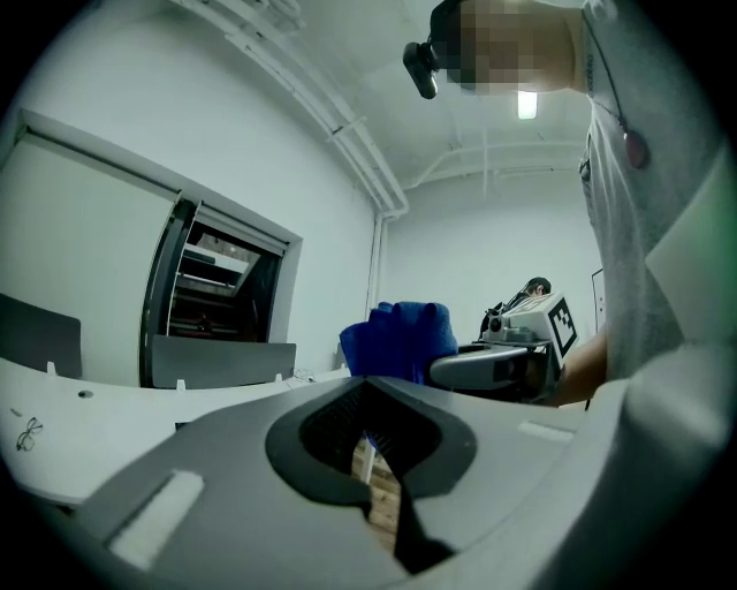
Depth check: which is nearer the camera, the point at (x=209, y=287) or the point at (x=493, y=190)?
point at (x=209, y=287)

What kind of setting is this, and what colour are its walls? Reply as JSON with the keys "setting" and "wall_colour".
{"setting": "indoor room", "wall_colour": "white"}

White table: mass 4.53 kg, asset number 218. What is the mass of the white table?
4.53 kg

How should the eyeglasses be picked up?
Gently by the frame, avoiding the lenses.

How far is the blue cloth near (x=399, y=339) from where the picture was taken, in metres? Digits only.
0.13

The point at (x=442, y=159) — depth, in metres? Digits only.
2.07

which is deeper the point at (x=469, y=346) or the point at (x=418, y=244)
point at (x=418, y=244)

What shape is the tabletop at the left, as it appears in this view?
It looks like a broad, flat slab with a curved edge.

